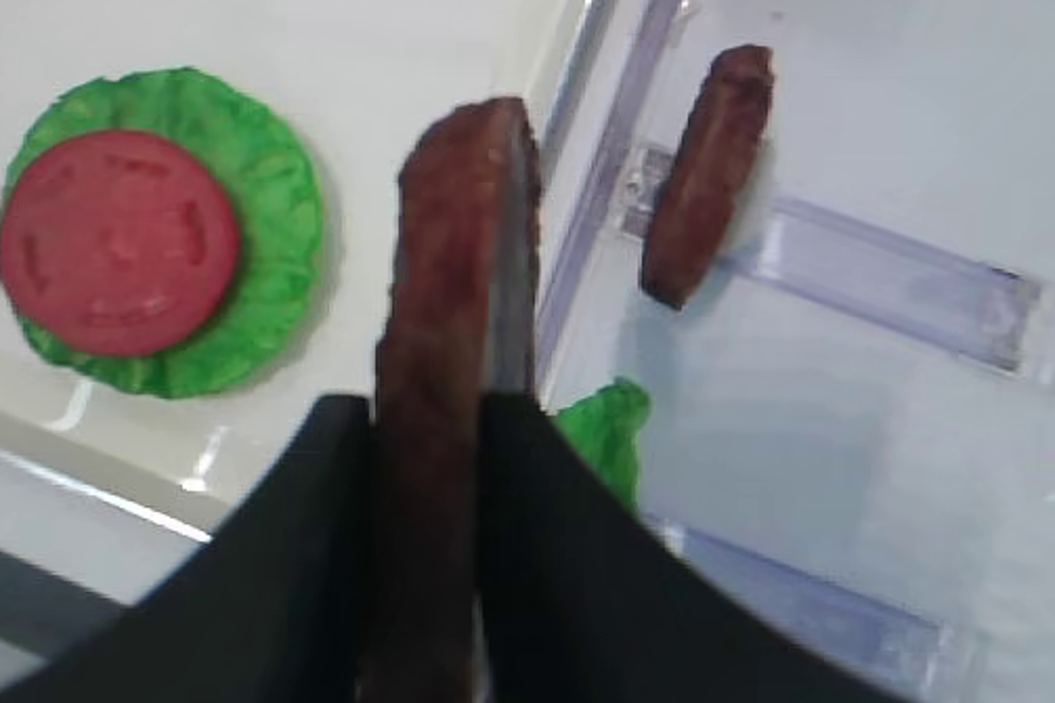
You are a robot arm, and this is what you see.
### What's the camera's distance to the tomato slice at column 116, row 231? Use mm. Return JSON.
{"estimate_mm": 359}

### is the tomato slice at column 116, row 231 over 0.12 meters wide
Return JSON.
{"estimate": false}

